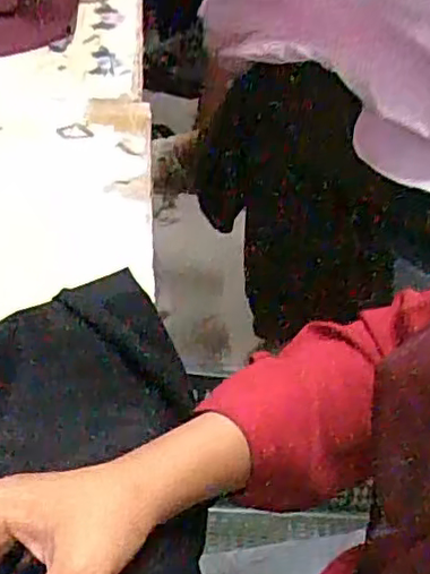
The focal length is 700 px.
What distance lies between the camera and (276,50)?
34.22 inches

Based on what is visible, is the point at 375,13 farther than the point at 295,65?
No

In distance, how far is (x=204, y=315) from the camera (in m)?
1.514

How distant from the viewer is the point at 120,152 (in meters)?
0.593

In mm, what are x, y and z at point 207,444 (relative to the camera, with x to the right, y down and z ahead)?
(-4, 79, 344)

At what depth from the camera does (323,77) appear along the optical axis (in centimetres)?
88.1

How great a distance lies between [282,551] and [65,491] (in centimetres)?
29.9

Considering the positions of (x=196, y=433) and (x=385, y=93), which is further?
(x=385, y=93)

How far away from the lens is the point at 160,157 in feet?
4.272

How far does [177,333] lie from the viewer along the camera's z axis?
4.983 ft

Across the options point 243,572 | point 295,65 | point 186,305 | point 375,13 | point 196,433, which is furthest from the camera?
point 186,305

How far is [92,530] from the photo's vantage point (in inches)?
11.09

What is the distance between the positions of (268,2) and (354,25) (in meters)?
0.118

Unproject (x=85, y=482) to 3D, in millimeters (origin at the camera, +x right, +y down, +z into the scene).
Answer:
(-59, 89, 308)

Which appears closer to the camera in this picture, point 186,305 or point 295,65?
point 295,65

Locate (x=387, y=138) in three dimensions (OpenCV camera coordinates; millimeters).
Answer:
(188, -157, 797)

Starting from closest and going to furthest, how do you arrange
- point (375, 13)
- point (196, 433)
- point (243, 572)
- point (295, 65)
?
1. point (196, 433)
2. point (243, 572)
3. point (375, 13)
4. point (295, 65)

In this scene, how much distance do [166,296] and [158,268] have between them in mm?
59

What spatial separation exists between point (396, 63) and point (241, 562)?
0.515 m

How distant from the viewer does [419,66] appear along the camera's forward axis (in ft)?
2.380

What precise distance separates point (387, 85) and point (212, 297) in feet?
2.640

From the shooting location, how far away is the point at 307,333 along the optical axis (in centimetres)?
42.9

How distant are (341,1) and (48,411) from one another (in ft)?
1.894
